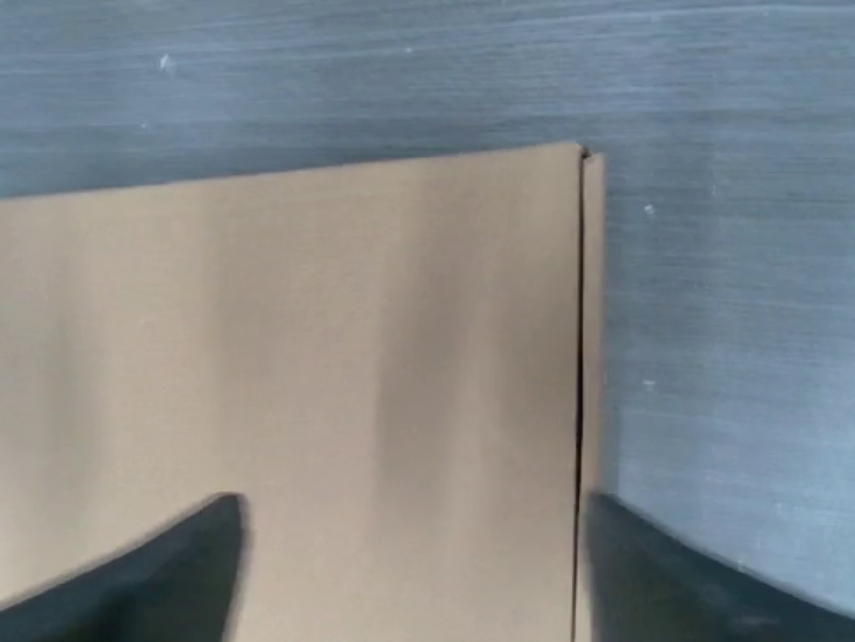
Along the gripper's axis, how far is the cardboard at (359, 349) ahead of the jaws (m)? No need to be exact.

0.08 meters ahead.

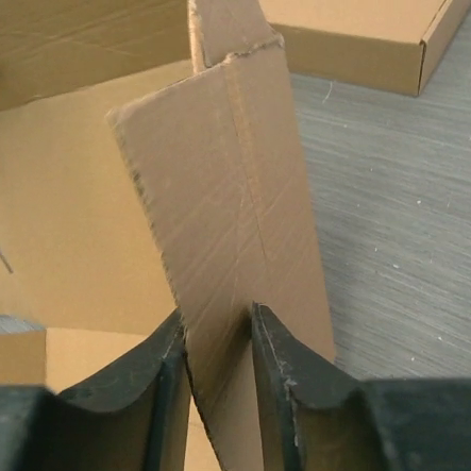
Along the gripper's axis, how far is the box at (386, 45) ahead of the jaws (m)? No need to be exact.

0.31 meters ahead.

